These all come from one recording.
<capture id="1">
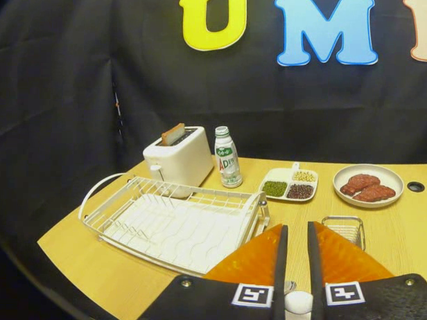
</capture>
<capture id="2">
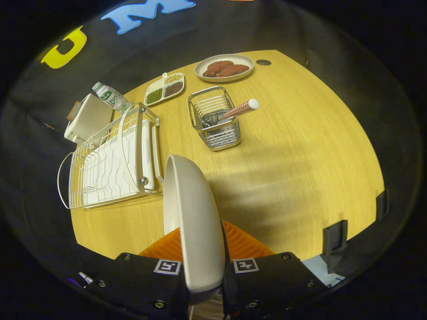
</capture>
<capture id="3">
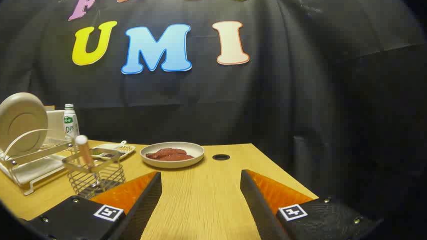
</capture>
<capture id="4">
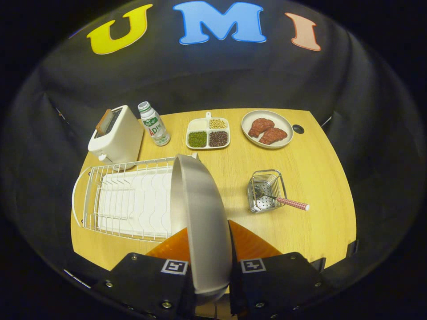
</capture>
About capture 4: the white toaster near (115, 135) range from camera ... 368 millimeters
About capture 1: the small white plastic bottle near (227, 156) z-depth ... 633 millimeters
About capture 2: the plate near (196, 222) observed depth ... 79 millimeters
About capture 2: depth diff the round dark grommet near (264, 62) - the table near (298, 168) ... 154 millimeters
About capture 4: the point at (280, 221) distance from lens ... 342 millimeters
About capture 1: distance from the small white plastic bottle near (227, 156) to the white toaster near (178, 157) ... 137 millimeters
